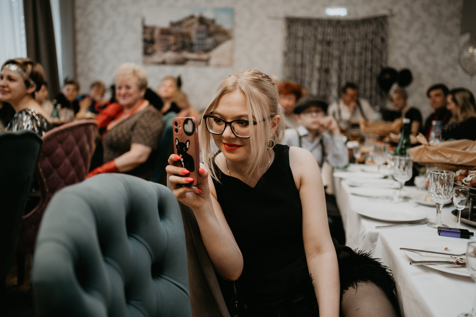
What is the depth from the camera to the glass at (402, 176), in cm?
186.6
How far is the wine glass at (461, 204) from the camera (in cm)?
149.0
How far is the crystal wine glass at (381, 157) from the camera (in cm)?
255.8
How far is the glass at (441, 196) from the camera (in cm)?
151.1
